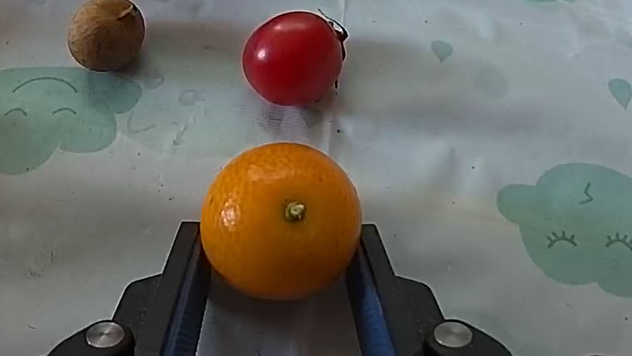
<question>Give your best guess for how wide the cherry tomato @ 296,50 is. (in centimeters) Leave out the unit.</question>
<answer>2.8</answer>
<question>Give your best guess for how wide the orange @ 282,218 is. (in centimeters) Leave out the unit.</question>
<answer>3.3</answer>
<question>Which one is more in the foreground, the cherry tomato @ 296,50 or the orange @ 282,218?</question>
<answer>orange</answer>
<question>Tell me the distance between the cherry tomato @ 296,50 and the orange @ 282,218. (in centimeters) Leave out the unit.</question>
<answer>5.8</answer>
